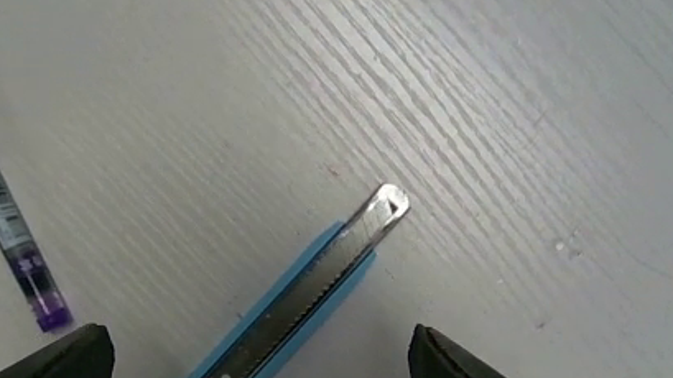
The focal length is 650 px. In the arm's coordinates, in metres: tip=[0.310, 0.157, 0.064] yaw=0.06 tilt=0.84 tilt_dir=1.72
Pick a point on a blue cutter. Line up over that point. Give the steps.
Blue cutter: pixel (287, 298)
Spot straight below the gripper: (281, 318)
Offset right in the picture: about 0.001 m
Offset up in the picture: about 0.006 m
Picture right, in the arm's axes = (cos(yaw), sin(yaw)) = (cos(0.06), sin(0.06)) = (0.998, 0.060)
Picture up, in the arm's axes = (-sin(yaw), cos(yaw)) = (-0.060, 0.998)
Move = offset right * picture right + offset up * picture up = 0.001 * (0.998, 0.060) + 0.006 * (-0.060, 0.998) = (0.001, 0.006) m
Goal = tip + move = (0.310, 0.157) + (0.001, 0.006) = (0.311, 0.163) m
Length of the move = sqrt(0.001^2 + 0.006^2) = 0.006 m
Lined up before the move (within 0.02 m)? 0.006 < 0.02, so yes
